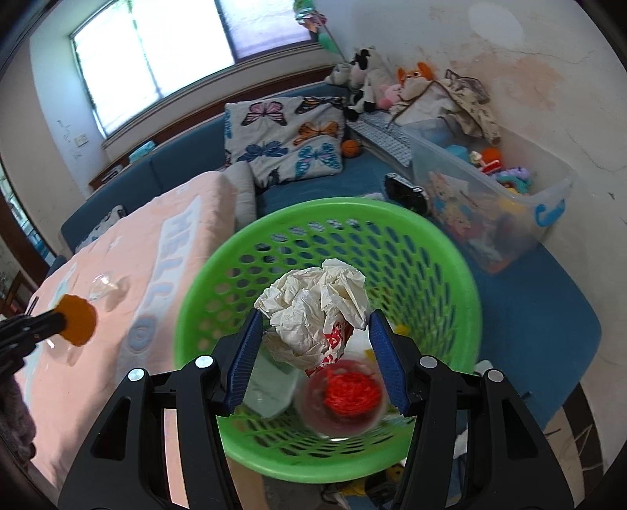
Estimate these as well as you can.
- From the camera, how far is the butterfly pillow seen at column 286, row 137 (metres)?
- Roughly 1.011m.
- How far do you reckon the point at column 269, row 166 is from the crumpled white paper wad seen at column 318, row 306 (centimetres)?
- Approximately 100.5cm.
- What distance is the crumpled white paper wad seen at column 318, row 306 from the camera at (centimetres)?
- Depth: 11.6cm.
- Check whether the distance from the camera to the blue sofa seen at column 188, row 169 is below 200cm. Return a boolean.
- true
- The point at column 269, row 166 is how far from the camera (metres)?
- Close to 1.010m.
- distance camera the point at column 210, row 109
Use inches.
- Close to 47.2in.
